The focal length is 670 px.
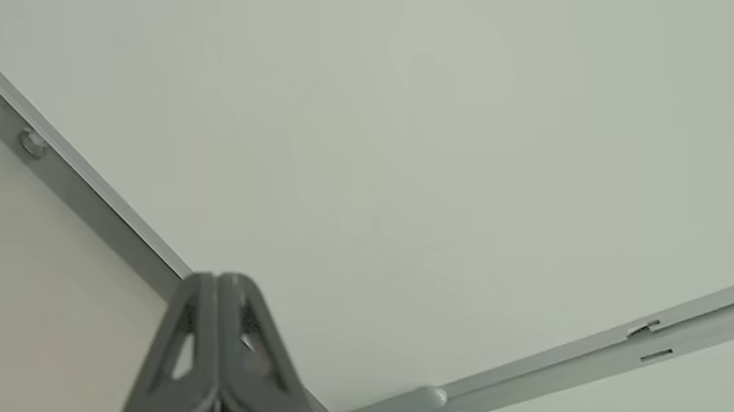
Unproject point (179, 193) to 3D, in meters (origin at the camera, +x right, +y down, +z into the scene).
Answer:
(-0.215, -0.019, 0.756)

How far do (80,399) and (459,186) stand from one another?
474mm

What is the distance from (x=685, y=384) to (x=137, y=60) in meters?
0.782

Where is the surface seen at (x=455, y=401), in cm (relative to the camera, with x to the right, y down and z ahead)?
(12.2, 27.1, 94.1)

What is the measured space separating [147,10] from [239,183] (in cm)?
20.9

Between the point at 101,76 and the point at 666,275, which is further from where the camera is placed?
the point at 666,275

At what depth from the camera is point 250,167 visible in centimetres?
74.3

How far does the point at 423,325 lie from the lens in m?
0.870

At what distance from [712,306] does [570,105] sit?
32.9 cm

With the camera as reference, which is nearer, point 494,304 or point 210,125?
point 210,125

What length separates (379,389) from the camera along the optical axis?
3.061 ft

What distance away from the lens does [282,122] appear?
2.351 feet

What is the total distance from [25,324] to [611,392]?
2.455 feet

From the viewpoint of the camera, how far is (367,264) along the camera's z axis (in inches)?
32.18

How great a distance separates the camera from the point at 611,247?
81.3cm

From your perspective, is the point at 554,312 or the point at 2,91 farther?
the point at 554,312

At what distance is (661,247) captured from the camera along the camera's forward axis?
2.667 ft

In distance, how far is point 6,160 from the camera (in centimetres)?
73.9

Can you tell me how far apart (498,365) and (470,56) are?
0.417 m

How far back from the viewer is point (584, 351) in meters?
0.896

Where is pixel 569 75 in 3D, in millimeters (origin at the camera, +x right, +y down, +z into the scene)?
(182, -119, 705)
